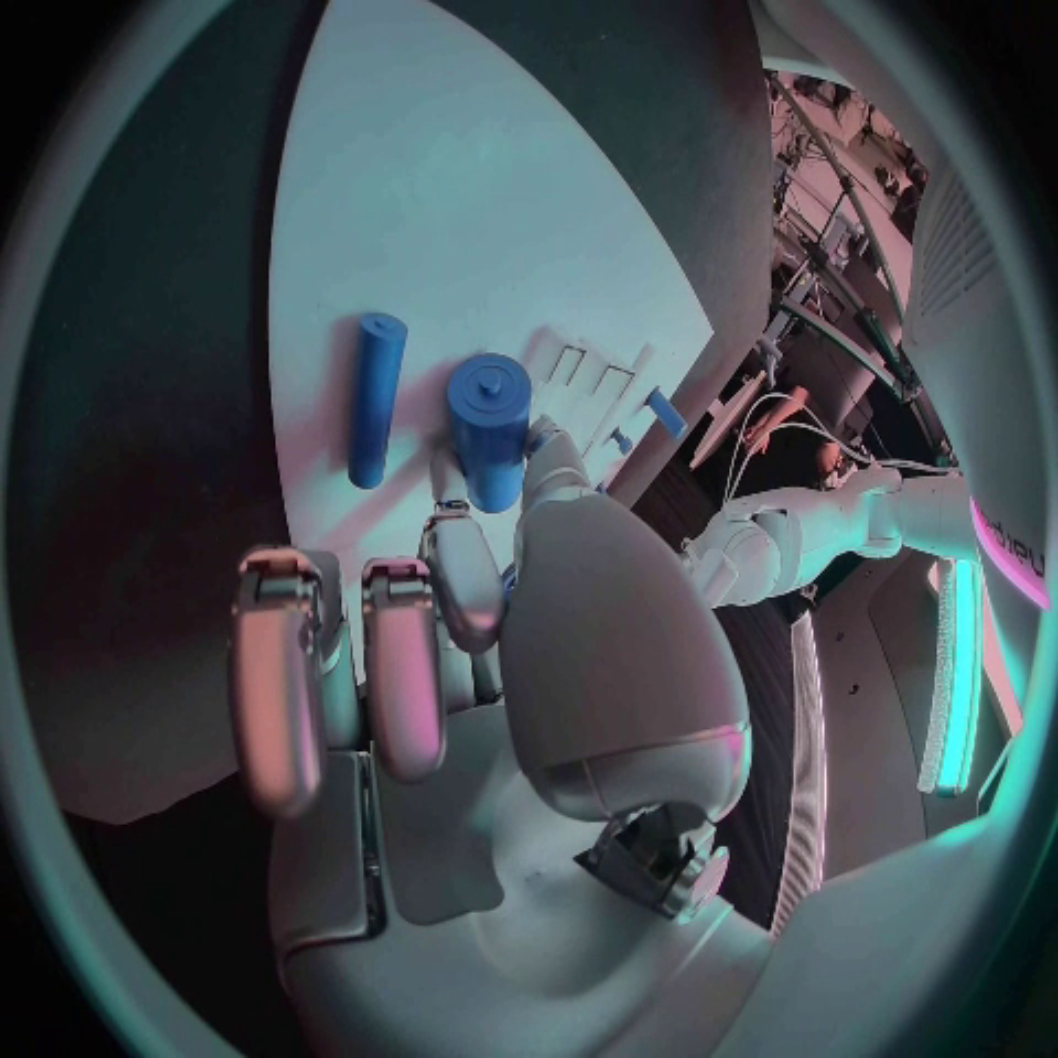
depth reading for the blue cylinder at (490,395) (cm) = 10
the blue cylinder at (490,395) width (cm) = 3
